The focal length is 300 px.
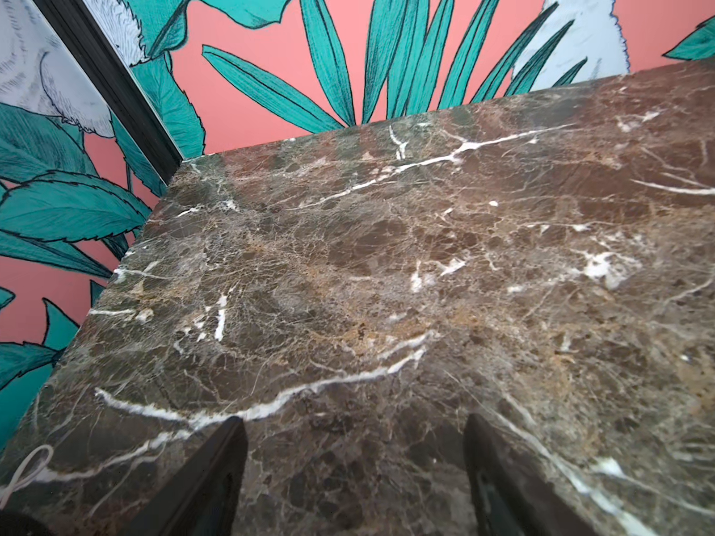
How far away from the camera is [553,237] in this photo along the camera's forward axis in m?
0.221

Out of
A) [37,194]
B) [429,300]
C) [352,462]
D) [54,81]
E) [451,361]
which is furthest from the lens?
[54,81]

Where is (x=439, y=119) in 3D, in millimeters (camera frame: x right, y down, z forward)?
(95, -162, 349)

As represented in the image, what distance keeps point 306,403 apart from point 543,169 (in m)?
0.262

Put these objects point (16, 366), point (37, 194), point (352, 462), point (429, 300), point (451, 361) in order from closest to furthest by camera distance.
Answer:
point (352, 462) < point (451, 361) < point (429, 300) < point (16, 366) < point (37, 194)

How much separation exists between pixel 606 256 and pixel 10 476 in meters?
0.400

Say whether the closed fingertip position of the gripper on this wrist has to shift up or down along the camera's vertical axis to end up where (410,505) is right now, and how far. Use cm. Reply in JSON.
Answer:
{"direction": "down", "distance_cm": 5.5}

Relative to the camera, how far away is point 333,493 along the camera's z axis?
0.496 ft

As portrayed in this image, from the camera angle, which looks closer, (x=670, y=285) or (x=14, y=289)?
(x=670, y=285)

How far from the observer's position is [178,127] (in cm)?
40.8

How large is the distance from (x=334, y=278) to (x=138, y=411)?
0.500ft

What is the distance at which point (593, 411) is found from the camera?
15.4 cm

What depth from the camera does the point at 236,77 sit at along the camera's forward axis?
366mm

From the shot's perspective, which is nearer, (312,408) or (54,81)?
(312,408)

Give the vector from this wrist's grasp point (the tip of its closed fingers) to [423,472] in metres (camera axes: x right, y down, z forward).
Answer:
(0.035, 0.045, 0.055)

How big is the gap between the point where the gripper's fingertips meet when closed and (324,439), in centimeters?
8.2

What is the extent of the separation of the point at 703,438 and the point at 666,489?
30 mm

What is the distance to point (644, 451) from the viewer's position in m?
0.142

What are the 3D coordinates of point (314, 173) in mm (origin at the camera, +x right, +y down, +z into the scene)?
(-48, -98, 328)

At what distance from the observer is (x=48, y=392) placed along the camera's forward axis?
0.703 feet

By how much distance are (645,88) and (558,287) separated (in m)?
0.277

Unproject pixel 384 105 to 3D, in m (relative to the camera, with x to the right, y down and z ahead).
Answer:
(0.036, -0.203, 0.396)

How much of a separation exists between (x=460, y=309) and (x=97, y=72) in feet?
1.514

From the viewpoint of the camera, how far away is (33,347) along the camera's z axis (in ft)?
0.856

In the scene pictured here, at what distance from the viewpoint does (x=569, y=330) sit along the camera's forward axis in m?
0.179

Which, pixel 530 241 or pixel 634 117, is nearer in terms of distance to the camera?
pixel 530 241

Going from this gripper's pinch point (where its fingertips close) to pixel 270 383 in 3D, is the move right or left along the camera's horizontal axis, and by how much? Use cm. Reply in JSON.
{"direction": "left", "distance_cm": 5.2}
